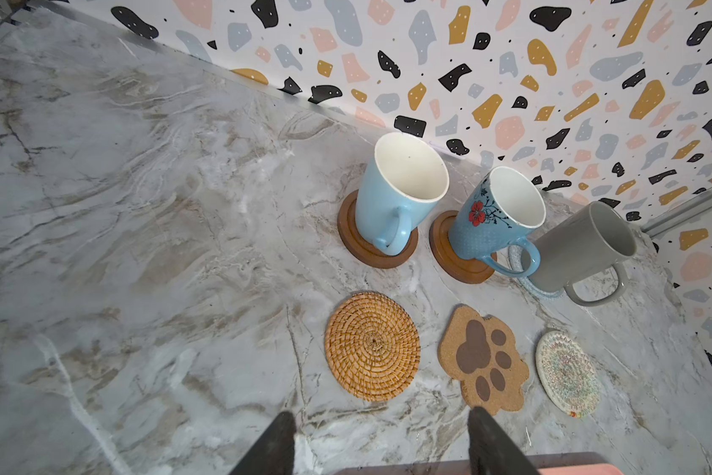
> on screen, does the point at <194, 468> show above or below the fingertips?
Below
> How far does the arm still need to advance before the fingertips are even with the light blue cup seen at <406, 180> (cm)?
27 centimetres
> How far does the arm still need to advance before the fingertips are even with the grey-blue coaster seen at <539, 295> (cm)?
30 centimetres
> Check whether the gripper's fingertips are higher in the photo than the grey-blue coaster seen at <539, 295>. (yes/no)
No
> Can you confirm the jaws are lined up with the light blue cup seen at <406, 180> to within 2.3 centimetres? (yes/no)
No
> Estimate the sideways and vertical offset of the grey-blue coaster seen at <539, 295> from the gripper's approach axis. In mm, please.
239 millimetres to the right, 148 millimetres down
